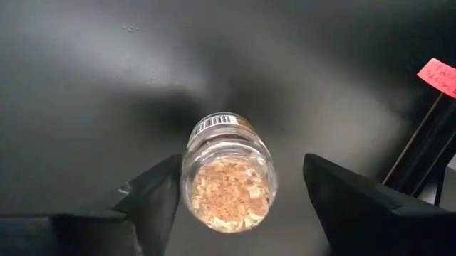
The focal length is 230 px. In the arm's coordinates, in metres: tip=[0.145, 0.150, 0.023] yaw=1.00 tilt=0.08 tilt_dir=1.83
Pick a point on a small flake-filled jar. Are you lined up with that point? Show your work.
Small flake-filled jar: pixel (228, 183)
Spot straight below the gripper: (250, 165)
Gap right in the picture ≈ -0.012 m
Gap up in the picture ≈ 0.007 m, ignoring height (the point only appears below the landing spot because of the viewpoint)
Picture right, in the arm's axes = (cos(yaw), sin(yaw)) = (cos(1.00), sin(1.00)) = (0.540, 0.841)
Picture up, in the arm's axes = (-sin(yaw), cos(yaw)) = (-0.841, 0.540)
Move = gap right × picture right + gap up × picture up = -0.012 × (0.540, 0.841) + 0.007 × (-0.841, 0.540) = (-0.012, -0.006) m
Goal = tip + move = (0.145, 0.150) + (-0.012, -0.006) = (0.133, 0.144) m
Distance to move = √((-0.012)² + (-0.006)²) = 0.013 m
Lined up (within 0.02 m)? 0.013 < 0.02, so yes
